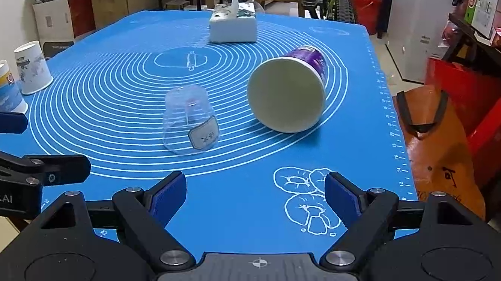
<question>For a two-finger grasp, how wide is the cup at pixel (x=286, y=88) in m?</question>
<answer>I'd say 0.083 metres.</answer>
<question>Camera-wise, the tissue box at pixel (x=230, y=27) or the orange bag at pixel (x=432, y=129), which is closer?</question>
<answer>I'd say the tissue box.</answer>
<question>Between the tissue box at pixel (x=230, y=27) and the orange bag at pixel (x=432, y=129), how far is it in m?</question>
<answer>Looks like 0.532 metres.</answer>
